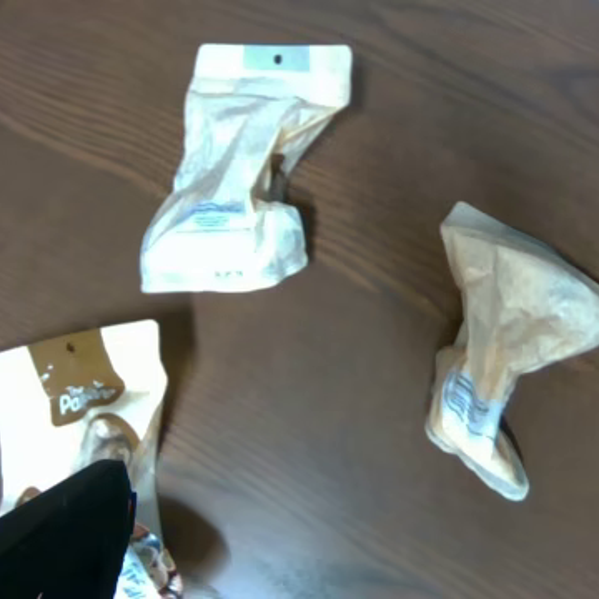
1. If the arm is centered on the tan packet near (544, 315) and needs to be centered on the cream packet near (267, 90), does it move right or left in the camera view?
Left.
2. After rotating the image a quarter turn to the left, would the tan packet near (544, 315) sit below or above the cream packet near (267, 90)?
Above.
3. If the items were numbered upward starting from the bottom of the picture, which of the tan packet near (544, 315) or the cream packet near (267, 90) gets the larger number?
The cream packet.
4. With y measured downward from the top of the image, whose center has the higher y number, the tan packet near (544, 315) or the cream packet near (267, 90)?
The tan packet.
